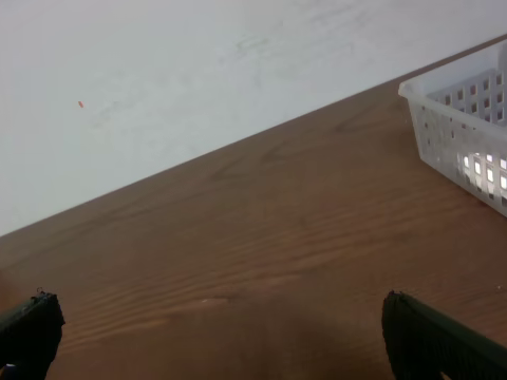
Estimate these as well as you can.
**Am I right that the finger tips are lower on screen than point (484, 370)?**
No.

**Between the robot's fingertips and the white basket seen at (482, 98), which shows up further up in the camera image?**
The white basket seen at (482, 98) is further up in the camera image.

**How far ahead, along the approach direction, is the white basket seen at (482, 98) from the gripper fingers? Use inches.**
Around 11.5 in to go.

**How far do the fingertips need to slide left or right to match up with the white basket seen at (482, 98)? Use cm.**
For the white basket seen at (482, 98): 27.7 cm right.

